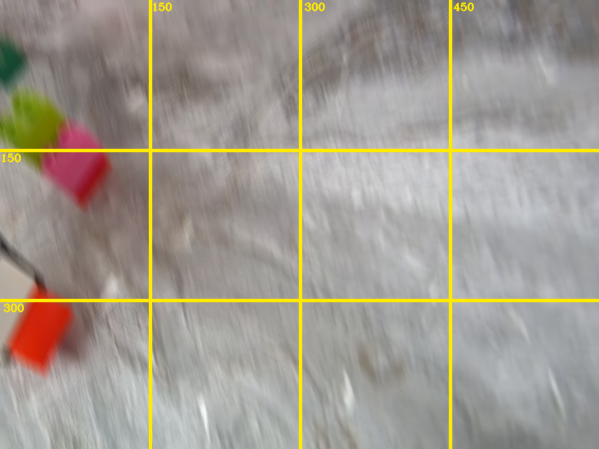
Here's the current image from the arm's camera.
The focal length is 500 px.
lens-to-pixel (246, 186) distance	24.9 centimeters
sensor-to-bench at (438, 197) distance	21.1 centimeters
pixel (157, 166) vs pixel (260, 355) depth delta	7.8 centimeters
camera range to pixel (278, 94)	27.0 centimeters
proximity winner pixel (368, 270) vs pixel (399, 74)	pixel (368, 270)
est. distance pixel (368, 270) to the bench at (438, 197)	3.4 centimeters
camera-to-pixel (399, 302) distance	19.7 centimeters
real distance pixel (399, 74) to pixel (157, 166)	12.7 centimeters
